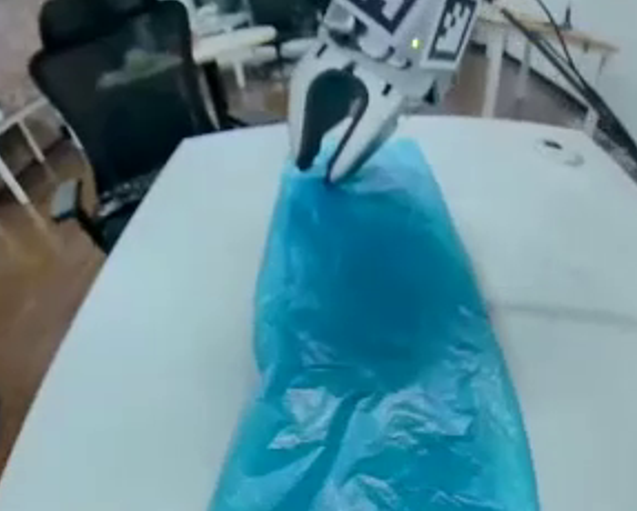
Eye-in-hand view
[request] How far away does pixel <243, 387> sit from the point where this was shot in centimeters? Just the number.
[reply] 19.1
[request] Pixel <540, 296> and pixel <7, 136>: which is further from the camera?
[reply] pixel <7, 136>
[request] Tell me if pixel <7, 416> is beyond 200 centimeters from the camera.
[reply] no
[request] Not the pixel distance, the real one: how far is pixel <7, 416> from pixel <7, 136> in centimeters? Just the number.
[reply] 373.5
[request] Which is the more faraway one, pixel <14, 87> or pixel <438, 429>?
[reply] pixel <14, 87>
